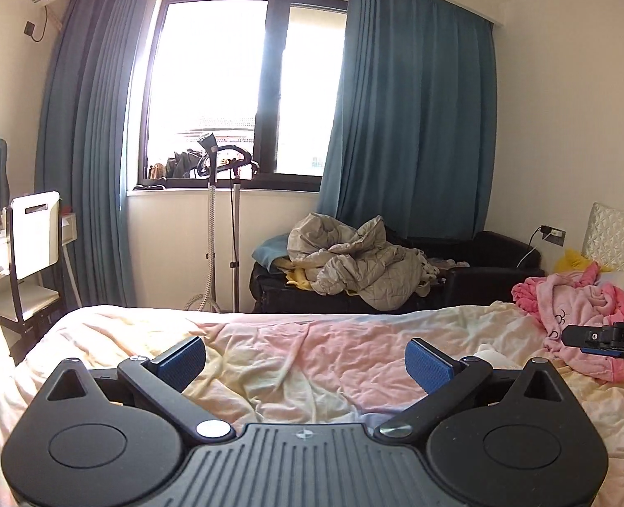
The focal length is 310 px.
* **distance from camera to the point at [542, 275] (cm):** 134
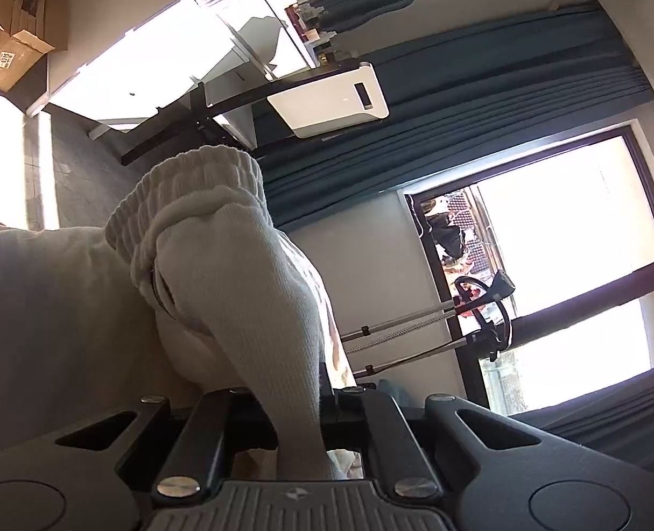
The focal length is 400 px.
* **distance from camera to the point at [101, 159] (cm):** 118
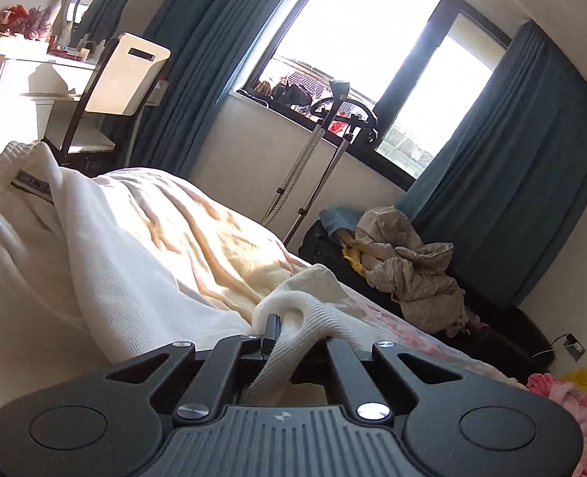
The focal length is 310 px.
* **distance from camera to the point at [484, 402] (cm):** 5
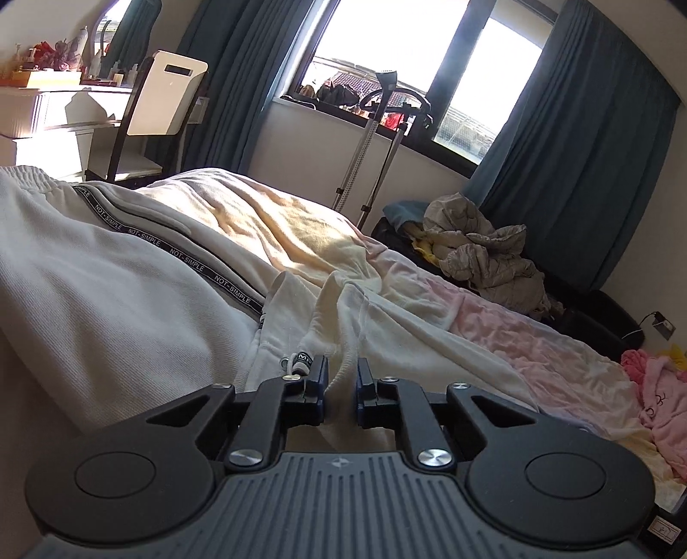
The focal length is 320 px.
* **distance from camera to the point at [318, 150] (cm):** 162
